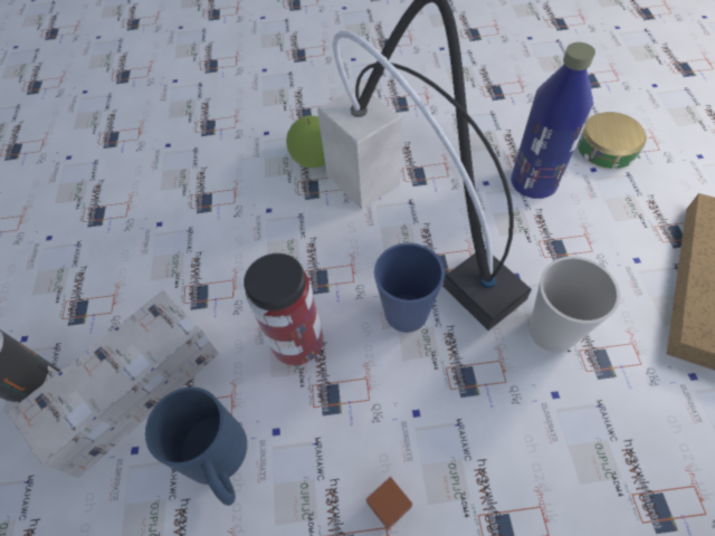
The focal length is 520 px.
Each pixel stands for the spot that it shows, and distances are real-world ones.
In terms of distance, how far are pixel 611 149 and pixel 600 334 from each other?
10.51 inches

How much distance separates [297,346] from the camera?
0.551 metres

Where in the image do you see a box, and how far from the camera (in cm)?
(112, 386), 52.3 cm

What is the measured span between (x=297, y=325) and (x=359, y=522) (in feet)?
0.664

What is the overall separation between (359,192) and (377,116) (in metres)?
0.104

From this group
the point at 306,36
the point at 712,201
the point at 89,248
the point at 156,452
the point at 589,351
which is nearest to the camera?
the point at 156,452

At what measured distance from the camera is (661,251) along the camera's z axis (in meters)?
0.653

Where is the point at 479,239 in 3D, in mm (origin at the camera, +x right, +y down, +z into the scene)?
(140, -33, 591)

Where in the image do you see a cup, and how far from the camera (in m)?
(574, 298), 0.583 m

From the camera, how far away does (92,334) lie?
2.082 feet

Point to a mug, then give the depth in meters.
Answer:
(192, 433), 0.560 meters

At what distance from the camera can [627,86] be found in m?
0.815

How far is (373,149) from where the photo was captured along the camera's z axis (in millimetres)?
634

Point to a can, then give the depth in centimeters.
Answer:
(611, 140), 71.0 centimeters

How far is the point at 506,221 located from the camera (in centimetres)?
69.1

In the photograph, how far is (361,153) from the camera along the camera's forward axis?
0.624m

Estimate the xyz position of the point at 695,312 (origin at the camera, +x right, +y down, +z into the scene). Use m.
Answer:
(0.373, 0.049, 0.572)

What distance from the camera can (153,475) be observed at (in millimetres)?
543

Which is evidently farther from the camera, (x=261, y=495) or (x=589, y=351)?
(x=589, y=351)

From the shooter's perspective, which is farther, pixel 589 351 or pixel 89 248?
pixel 89 248

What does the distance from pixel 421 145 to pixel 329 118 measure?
191mm
